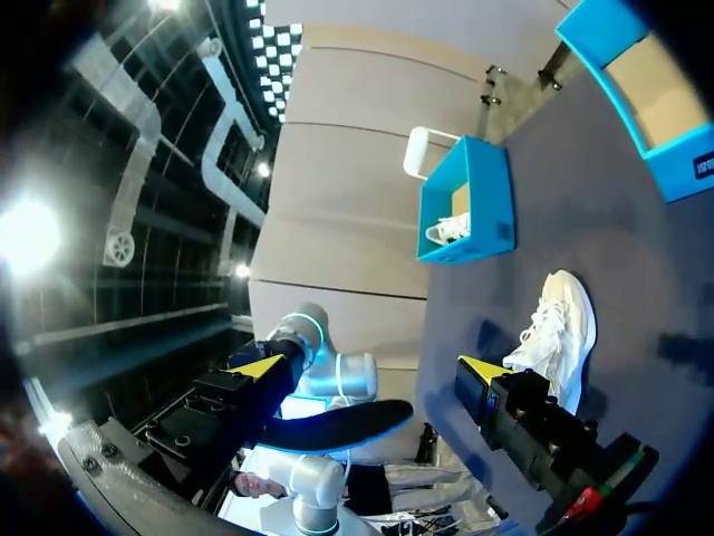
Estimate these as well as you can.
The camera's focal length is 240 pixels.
Estimate depth: the surface at (299, 176).
(1) 366 centimeters
(2) 92 centimeters
(3) 46 centimeters
(4) 184 centimeters

4

Estimate depth: the surface at (438, 303).
(1) 93 centimeters
(2) 9 centimeters
(3) 43 centimeters
(4) 19 centimeters

1

Estimate depth: the surface at (402, 446).
(1) 423 centimeters
(2) 210 centimeters

2

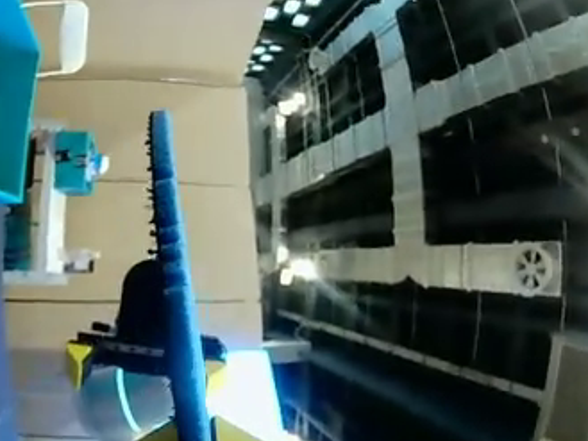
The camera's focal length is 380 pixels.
Estimate depth: the surface at (111, 220).
(1) 67 centimeters
(2) 209 centimeters
(3) 371 centimeters
(4) 118 centimeters

2

Estimate depth: the surface at (322, 91).
(1) 443 centimeters
(2) 649 centimeters

2

Estimate depth: the surface at (58, 331).
(1) 248 centimeters
(2) 124 centimeters
(3) 88 centimeters
(4) 176 centimeters

4

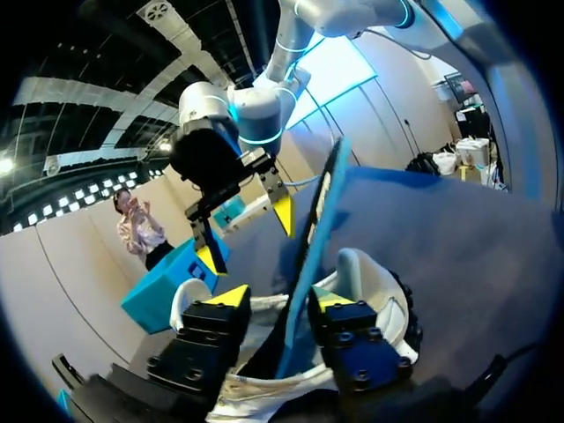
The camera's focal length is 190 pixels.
Estimate depth: the surface at (194, 362).
(1) 5 centimeters
(2) 2 centimeters
(3) 8 centimeters
(4) 3 centimeters

1

Estimate depth: the surface at (205, 95).
(1) 9 centimeters
(2) 26 centimeters
(3) 16 centimeters

2

Estimate depth: the surface at (421, 241).
(1) 14 centimeters
(2) 9 centimeters
(3) 21 centimeters
(4) 6 centimeters

3

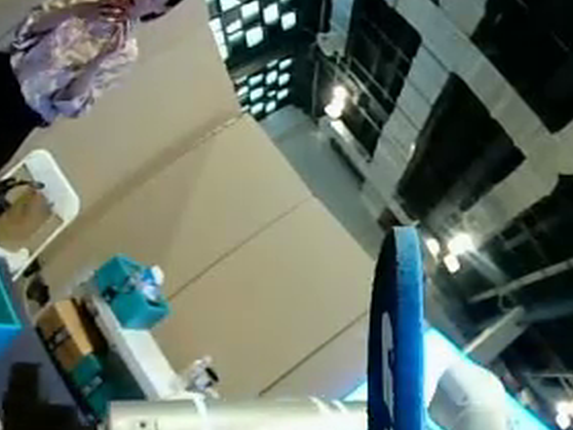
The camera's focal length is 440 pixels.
Estimate depth: the surface at (249, 225).
(1) 381 centimeters
(2) 252 centimeters

2

Estimate depth: the surface at (481, 116).
(1) 481 centimeters
(2) 312 centimeters

1

Estimate depth: the surface at (253, 391).
(1) 53 centimeters
(2) 83 centimeters
(3) 202 centimeters
(4) 130 centimeters

3

